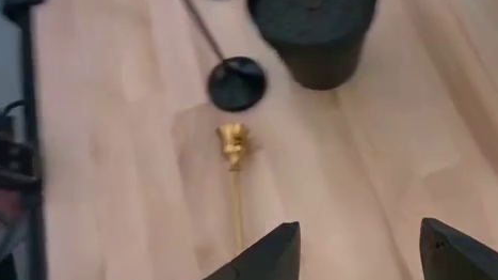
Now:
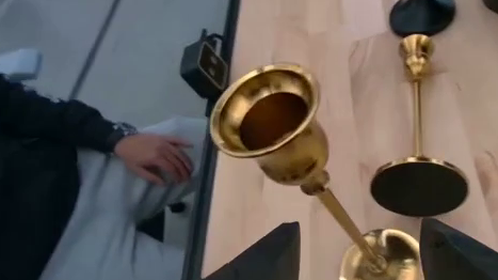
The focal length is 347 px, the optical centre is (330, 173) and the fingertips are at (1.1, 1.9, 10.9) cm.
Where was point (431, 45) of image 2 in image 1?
[244, 130]
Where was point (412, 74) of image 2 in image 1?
[230, 163]
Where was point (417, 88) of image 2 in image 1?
[236, 178]
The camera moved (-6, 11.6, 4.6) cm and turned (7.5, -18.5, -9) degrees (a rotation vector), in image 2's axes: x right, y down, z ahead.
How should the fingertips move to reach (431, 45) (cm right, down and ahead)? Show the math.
Match in image 1: (244, 130)
Lens distortion: small
With the camera's turn undone = (244, 130) rotated by (-7.5, 18.5, 9) degrees = (362, 173)
Parallax in y = 173 - 45 = 128 px
Pixels from centre = 173 - 173 = 0 px
Depth = (focal length × move down - pixels from centre × move ahead) / parallax = (347 × 11.6 - 0 × 4.6) / 128 = (4025.2 - 0) / 128 = 4025.2 / 128 = 31.4 cm
Right of the camera = (x - centre x) × depth / focal length = (431 - 330) × 31.4 / 347 = 9.1 cm
Down from the camera = (y - centre y) × depth / focal length = (45 - 173) × 31.4 / 347 = -11.6 cm
Offset = (right, down, depth) - fingertips = (9.1, -11.6, 31.4) - (1.1, 1.9, 10.9) = (8.0, -13.5, 20.5) cm
Would the fingertips close on that exact spot? no
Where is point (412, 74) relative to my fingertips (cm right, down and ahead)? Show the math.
Match in image 1: (230, 163)
Lens distortion: small
With the camera's turn undone = (230, 163) rotated by (-7.5, 18.5, 9) degrees = (343, 202)
Parallax in y = 202 - 74 = 128 px
Pixels from centre = 202 - 173 = 29 px
Depth = (focal length × move down - pixels from centre × move ahead) / parallax = (347 × 11.6 - 29 × 4.6) / 128 = (4025.2 - 133.4) / 128 = 3891.8 / 128 = 30.4 cm
Right of the camera = (x - centre x) × depth / focal length = (412 - 330) × 30.4 / 347 = 7.2 cm
Down from the camera = (y - centre y) × depth / focal length = (74 - 173) × 30.4 / 347 = -8.7 cm
Offset = (right, down, depth) - fingertips = (7.2, -8.7, 30.4) - (1.1, 1.9, 10.9) = (6.1, -10.6, 19.5) cm
Would the fingertips close on that exact spot? no
